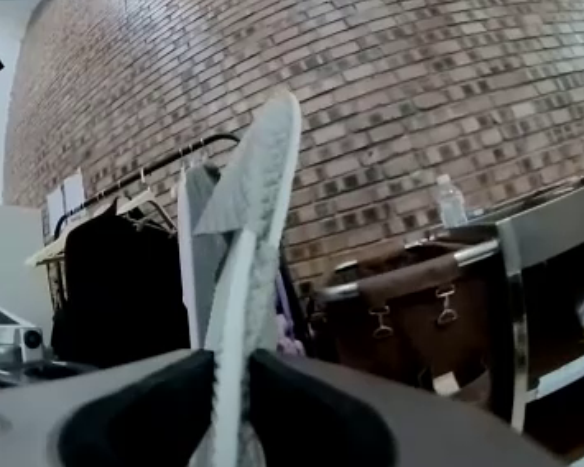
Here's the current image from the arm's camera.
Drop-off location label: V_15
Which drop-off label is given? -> V_15
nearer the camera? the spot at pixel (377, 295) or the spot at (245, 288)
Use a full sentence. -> When the spot at pixel (377, 295) and the spot at (245, 288) are compared by distance to the camera, the closer is the spot at (245, 288).
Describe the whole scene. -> A gripper with dark fingers holds up a light grey fabric item with white edges in front of a brick wall. On the left, dark and light clothes hang on a black rack. On the right is a brown bag-like cart with metal clips and a silver frame, with a clear plastic bottle above it.
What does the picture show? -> A wrist-camera view of a gripper holding a grey fabric item, with a clothes rack, a brown cart and a brick wall behind it.
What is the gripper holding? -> A folded light grey fabric item
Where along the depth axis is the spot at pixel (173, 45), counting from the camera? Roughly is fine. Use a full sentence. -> From where the picture was taken, the spot at pixel (173, 45) is about 98cm away.
